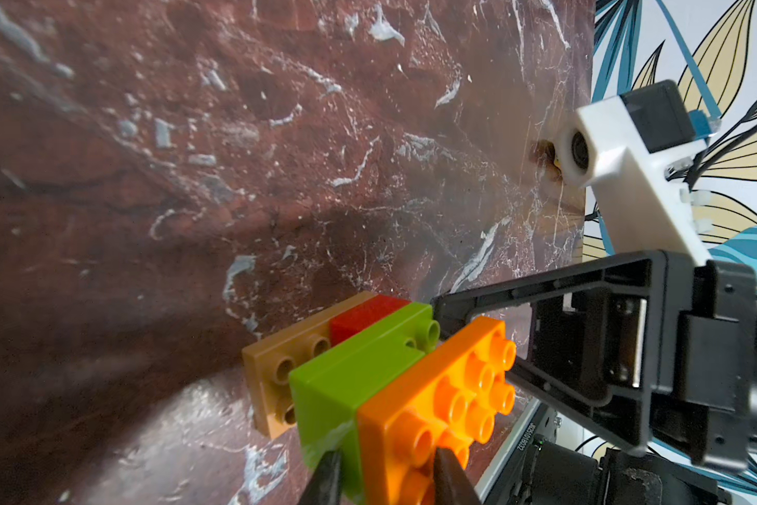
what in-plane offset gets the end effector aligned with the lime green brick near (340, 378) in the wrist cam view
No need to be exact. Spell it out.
One centimetre left, two centimetres up.
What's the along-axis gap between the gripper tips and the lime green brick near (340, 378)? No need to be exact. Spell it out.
One centimetre.
